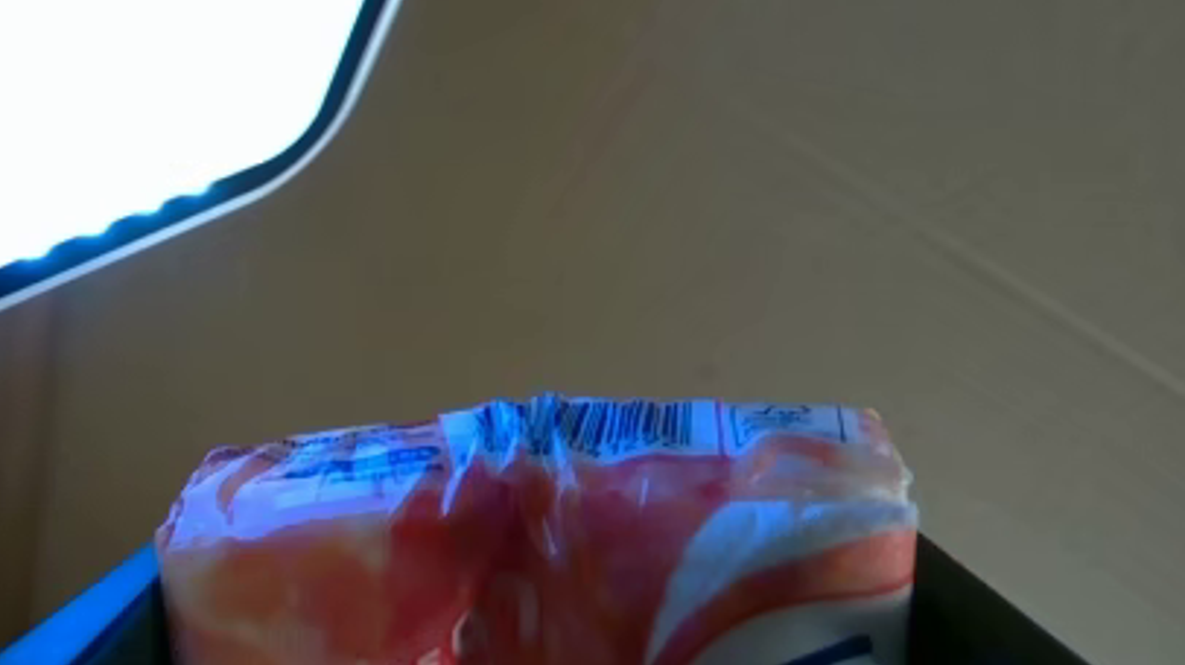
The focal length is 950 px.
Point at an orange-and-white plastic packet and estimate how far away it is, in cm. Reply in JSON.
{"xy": [544, 555], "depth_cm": 7.6}
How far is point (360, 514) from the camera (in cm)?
7.6
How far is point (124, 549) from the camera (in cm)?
48.5
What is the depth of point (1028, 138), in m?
0.209
